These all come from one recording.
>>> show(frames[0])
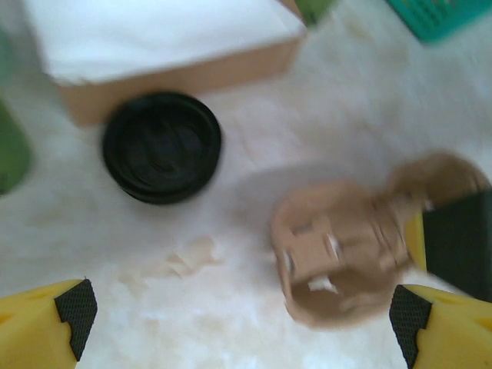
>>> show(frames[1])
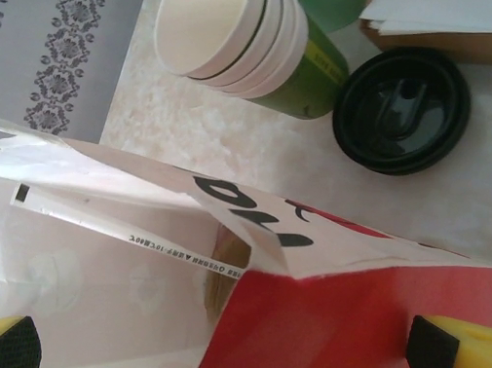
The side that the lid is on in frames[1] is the right.
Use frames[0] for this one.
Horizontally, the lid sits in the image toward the left.
